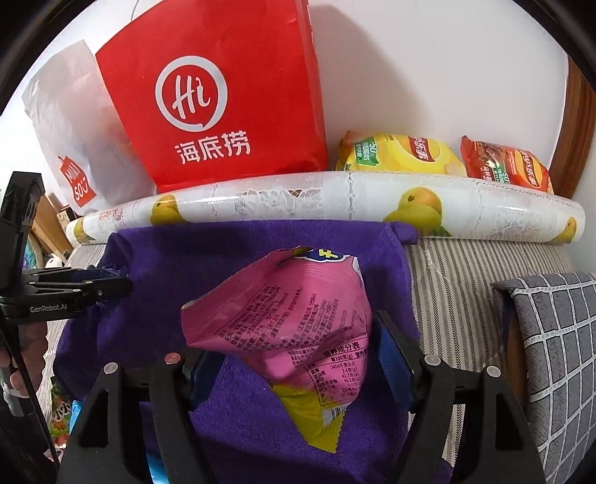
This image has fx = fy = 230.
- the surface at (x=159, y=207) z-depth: 8 in
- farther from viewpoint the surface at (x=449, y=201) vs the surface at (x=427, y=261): The surface at (x=427, y=261)
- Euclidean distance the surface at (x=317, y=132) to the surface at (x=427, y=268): 7 in
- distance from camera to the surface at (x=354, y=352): 3 in
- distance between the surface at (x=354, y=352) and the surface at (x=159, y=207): 9 in
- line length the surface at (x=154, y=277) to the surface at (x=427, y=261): 11 in
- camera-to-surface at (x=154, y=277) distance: 9 in
